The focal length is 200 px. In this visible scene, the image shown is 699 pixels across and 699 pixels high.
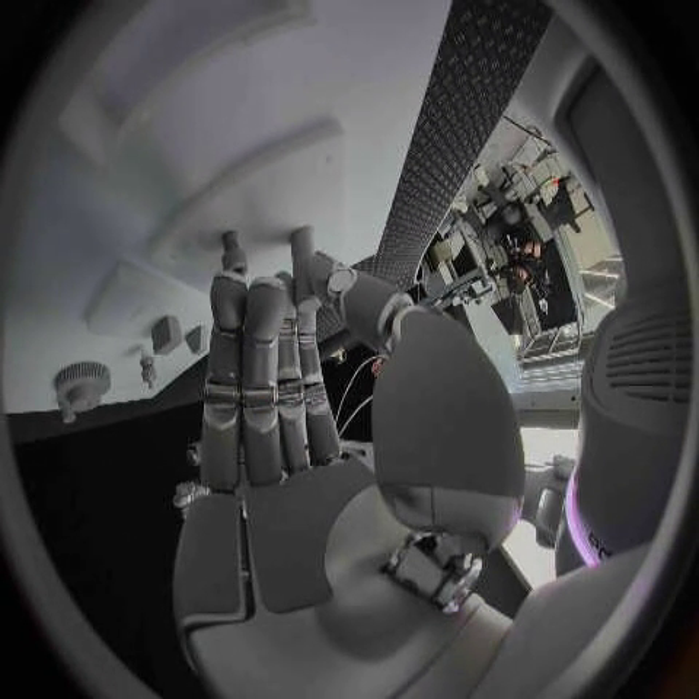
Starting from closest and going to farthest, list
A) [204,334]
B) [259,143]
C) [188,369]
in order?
[259,143], [204,334], [188,369]

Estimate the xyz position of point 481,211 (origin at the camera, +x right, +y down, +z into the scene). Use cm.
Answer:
(182.6, -147.3, 199.3)

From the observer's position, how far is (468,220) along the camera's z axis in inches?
79.80

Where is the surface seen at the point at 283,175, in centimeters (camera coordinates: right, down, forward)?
(-3.1, -7.0, 8.1)

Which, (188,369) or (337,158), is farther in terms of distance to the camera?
(188,369)

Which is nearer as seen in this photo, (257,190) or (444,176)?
(257,190)

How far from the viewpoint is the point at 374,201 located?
141 mm

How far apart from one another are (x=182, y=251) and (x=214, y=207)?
29mm

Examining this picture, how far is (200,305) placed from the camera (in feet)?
0.426

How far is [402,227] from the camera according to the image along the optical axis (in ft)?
0.699

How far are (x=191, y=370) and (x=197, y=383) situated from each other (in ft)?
0.296

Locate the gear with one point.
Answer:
(80, 385)

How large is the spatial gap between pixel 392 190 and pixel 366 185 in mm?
31

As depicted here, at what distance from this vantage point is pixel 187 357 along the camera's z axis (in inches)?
7.66

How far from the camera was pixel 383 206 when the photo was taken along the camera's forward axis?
0.500 ft

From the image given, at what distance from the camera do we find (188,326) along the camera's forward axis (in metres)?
0.136

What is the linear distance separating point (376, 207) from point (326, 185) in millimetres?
63

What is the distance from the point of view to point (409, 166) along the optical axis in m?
0.122
